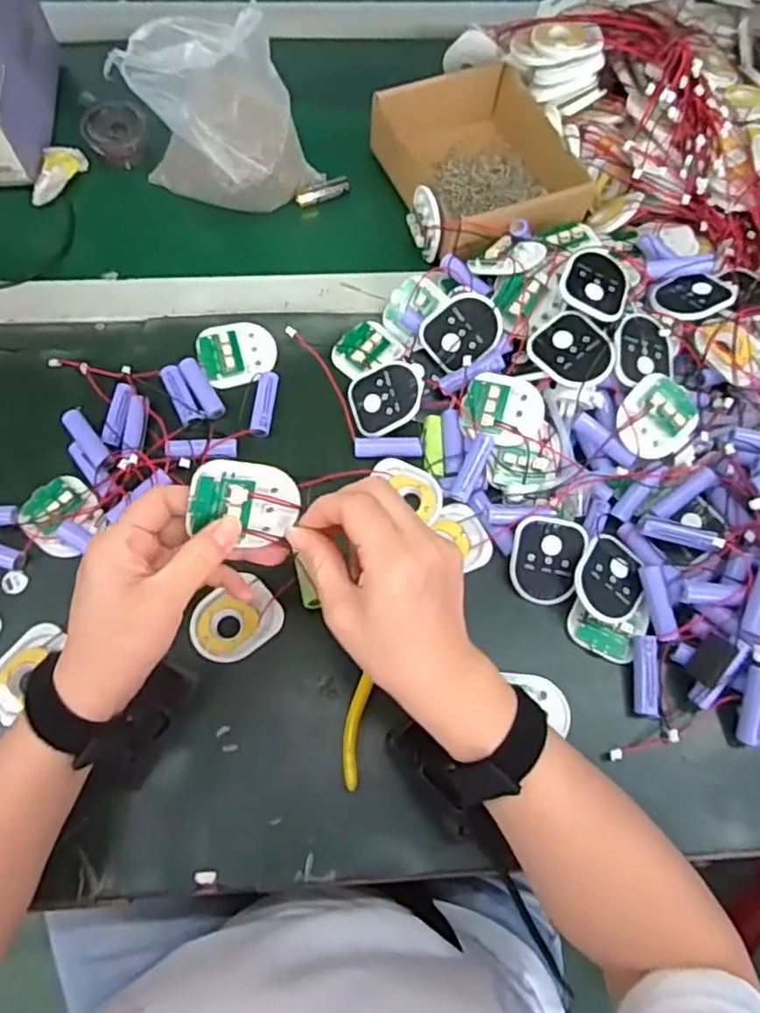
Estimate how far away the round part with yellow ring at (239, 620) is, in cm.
44.7
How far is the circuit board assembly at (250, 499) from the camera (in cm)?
35.3
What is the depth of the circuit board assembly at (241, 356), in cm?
51.3
